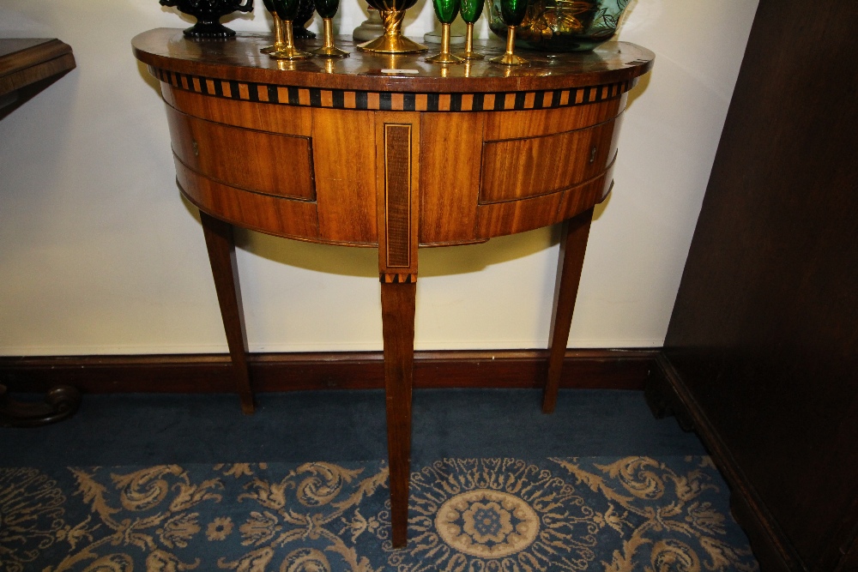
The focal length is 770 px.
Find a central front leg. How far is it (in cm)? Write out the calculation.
Location: (396, 294)
Edge pixels: (400, 112), (400, 544)
Size in pixels = 544 - 112 = 432 px
Physical size ≈ 69.0 cm
Distance from the camera = focal length * physical size / size in pixels = 770 * 69.0 / 432 = 123.0 cm
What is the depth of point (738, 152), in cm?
166.2
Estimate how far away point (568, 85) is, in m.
1.141
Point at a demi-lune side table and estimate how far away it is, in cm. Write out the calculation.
Location: (389, 170)
Edge pixels: (175, 157), (608, 183)
Size in pixels = sqrt((608 - 175)^2 + (183 - 157)^2) = 434 px
Physical size ≈ 66.8 cm
Distance from the camera = focal length * physical size / size in pixels = 770 * 66.8 / 434 = 118.5 cm
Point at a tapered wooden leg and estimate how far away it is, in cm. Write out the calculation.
Location: (399, 398)
Edge pixels: (396, 285), (399, 547)
Size in pixels = sqrt((399 - 396)^2 + (547 - 285)^2) = 262 px
Physical size ≈ 46.9 cm
Distance from the camera = focal length * physical size / size in pixels = 770 * 46.9 / 262 = 137.8 cm
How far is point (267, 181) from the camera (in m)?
1.192
